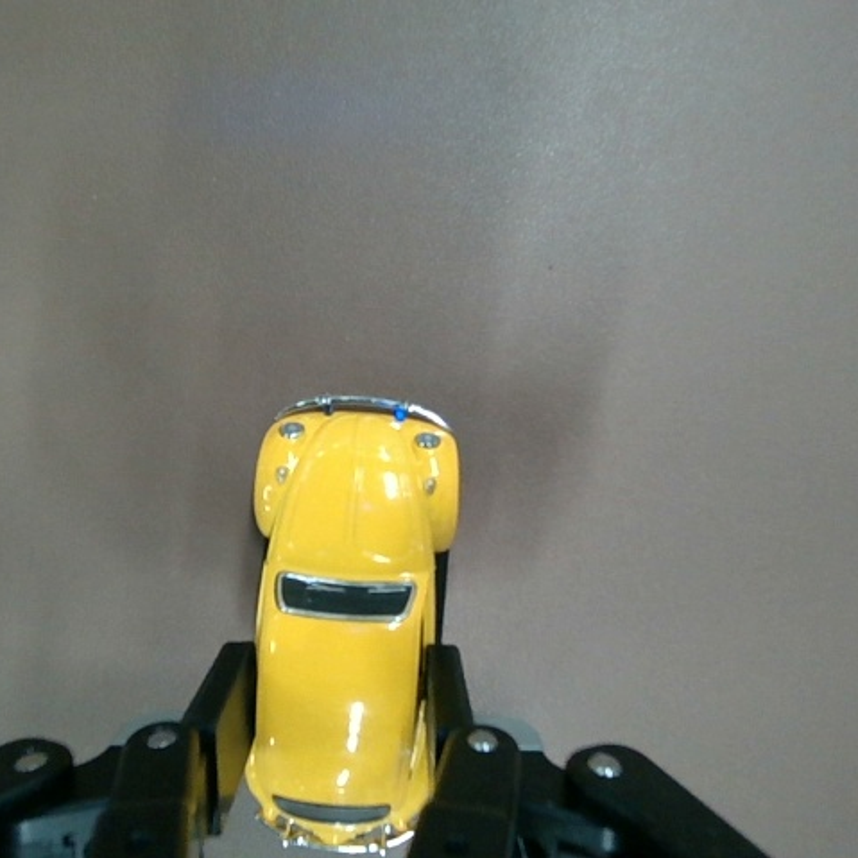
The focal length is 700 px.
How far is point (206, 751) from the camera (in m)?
0.12
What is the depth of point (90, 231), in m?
0.16
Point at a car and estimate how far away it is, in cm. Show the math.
Pixel: (359, 473)
Edges: (256, 622), (438, 625)
Size in the image = √((438 − 256)² + (625 − 622)²) = 182 px
Real size ≈ 4.0 cm
Distance = focal length × real size ÷ size in the image = 700 × 4.0 ÷ 182 = 15.4 cm
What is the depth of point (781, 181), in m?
0.16
